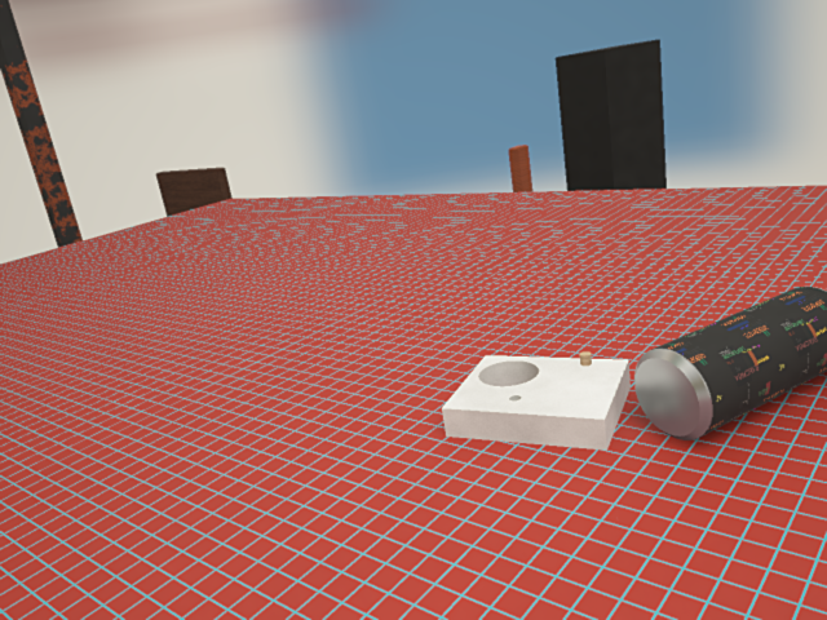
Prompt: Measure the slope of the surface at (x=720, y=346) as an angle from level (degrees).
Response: 27°.

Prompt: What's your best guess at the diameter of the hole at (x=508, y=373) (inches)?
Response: 1.6 inches.

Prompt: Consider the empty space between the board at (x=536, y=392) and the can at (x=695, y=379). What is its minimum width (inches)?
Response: 0.5 inches.

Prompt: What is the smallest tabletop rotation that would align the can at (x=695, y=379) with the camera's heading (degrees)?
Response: 63°.

